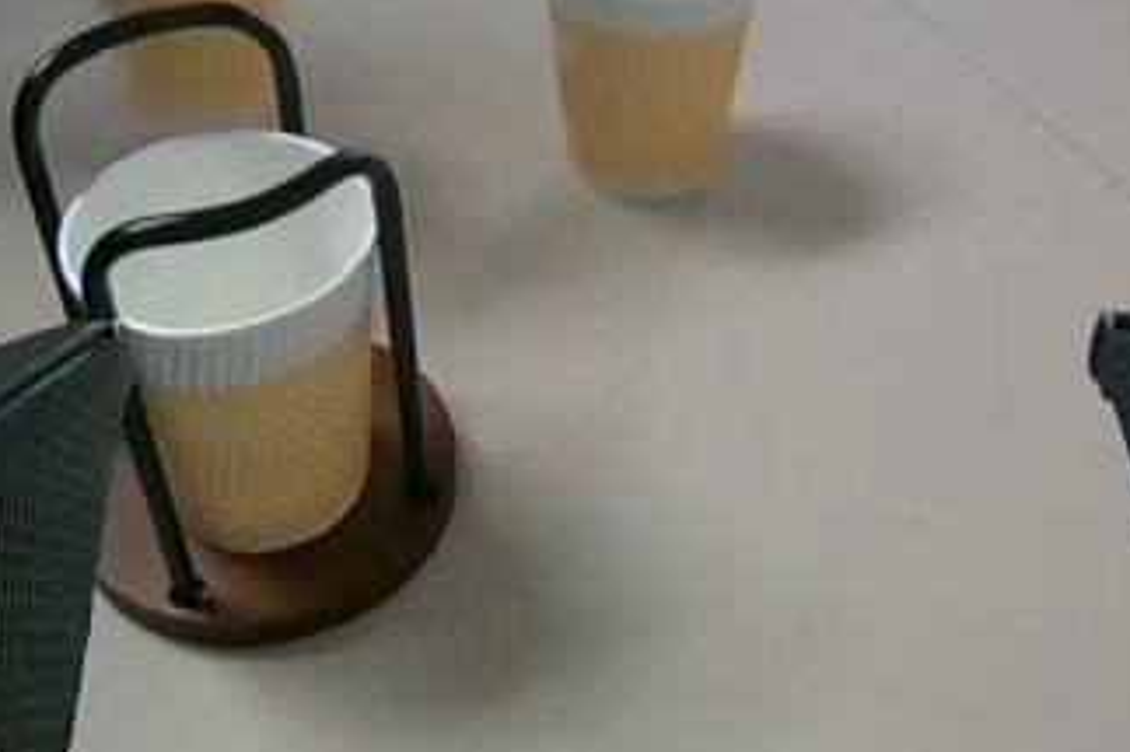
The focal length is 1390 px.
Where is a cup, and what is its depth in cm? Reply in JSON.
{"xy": [634, 15], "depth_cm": 40.5}
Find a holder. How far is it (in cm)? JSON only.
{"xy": [292, 592], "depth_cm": 33.5}
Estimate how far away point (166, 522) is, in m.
0.314
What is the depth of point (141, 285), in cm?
28.4
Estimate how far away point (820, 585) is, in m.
0.341
